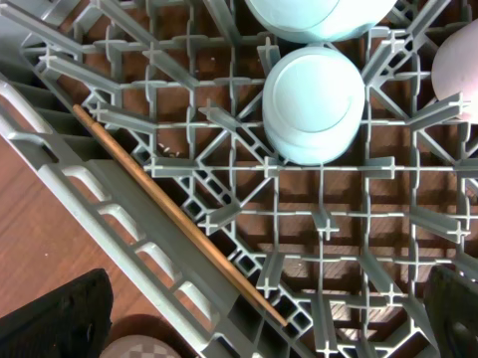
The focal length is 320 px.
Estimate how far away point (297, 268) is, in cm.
29.2
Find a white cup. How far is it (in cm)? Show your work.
Location: (314, 100)
Edge pixels: (263, 105), (363, 105)
Apparent span = 363 − 263 = 100 px
Actual span ≈ 5.6 cm
Depth = focal length × actual span ÷ apparent span = 320 × 5.6 ÷ 100 = 17.9 cm
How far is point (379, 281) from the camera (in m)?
0.21
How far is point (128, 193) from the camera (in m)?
0.27
